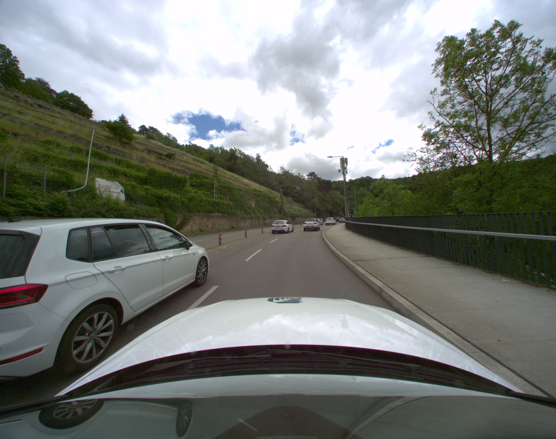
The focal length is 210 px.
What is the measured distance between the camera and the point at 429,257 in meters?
6.29

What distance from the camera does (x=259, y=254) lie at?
908 cm

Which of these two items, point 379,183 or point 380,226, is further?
point 379,183

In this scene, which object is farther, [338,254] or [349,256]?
[338,254]

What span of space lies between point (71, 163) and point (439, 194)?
25108 mm

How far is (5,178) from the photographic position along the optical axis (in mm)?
9170

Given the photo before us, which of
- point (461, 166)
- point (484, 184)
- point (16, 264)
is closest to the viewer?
point (16, 264)

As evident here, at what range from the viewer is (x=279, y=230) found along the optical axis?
21546mm

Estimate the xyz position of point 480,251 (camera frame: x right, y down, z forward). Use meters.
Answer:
(4.66, 0.78, 4.87)

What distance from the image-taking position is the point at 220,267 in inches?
261

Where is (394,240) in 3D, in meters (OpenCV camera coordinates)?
(4.95, 0.97, 9.13)

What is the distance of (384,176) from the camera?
1491 centimetres

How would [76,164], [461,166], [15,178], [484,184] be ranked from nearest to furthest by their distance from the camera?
[484,184]
[461,166]
[15,178]
[76,164]

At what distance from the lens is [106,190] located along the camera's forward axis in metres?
13.8

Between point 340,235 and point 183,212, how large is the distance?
15.8m

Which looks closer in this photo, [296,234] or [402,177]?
[402,177]

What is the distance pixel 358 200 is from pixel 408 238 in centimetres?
5848

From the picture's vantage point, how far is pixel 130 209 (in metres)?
14.5

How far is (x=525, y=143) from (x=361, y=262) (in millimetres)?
7515

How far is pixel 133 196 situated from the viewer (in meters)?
16.1

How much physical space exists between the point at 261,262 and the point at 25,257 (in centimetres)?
584

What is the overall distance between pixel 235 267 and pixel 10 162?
14.0 metres

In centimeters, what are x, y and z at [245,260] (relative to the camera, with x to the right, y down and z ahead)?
(-135, 155, 769)
